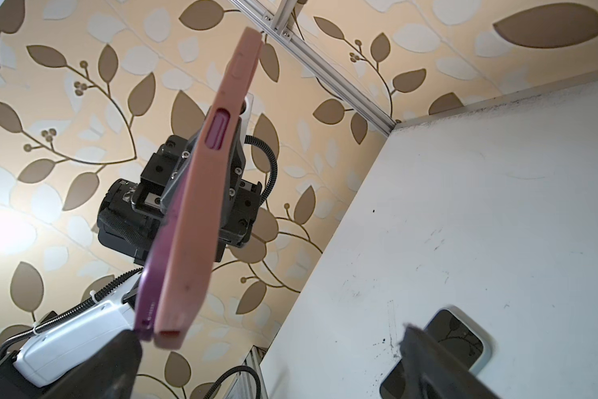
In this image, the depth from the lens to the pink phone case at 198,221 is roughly 80 mm.
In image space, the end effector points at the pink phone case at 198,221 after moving up.
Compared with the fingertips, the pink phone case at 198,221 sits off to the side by 21 mm left.
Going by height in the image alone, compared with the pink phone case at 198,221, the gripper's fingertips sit lower.
